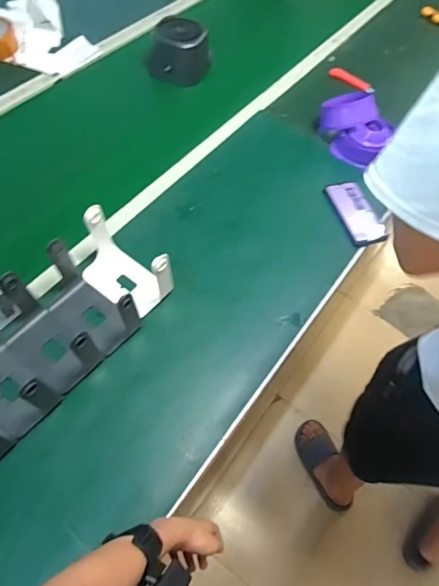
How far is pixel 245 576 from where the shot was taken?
4.311ft

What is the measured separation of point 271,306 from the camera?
0.820 metres

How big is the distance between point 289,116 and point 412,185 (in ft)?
2.405

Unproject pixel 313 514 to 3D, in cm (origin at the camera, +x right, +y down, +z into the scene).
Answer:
(29.3, 68.6, 136.6)

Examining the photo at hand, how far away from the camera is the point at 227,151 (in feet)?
3.296

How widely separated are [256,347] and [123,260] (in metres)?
0.296

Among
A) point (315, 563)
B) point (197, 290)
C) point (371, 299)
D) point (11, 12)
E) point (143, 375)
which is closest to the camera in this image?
point (143, 375)

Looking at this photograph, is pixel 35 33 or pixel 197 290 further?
pixel 35 33

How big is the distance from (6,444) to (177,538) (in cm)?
28.8

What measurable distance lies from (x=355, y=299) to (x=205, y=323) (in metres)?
1.219

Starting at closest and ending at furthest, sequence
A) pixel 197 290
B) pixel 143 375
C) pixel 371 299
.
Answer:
pixel 143 375, pixel 197 290, pixel 371 299

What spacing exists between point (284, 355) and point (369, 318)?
3.484 feet

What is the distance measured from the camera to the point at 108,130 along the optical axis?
114.7 centimetres

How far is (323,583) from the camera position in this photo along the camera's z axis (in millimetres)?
1285

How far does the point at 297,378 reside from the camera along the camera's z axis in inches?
62.96

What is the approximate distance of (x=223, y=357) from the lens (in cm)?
75.3

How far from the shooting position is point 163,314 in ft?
2.578

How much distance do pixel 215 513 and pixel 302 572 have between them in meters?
0.305

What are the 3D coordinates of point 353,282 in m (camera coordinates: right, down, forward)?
(0.573, -0.043, 1.881)

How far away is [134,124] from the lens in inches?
46.22

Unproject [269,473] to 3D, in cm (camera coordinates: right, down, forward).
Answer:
(16.2, 58.6, 143.1)

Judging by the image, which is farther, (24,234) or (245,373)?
(24,234)

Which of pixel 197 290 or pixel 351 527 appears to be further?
pixel 351 527
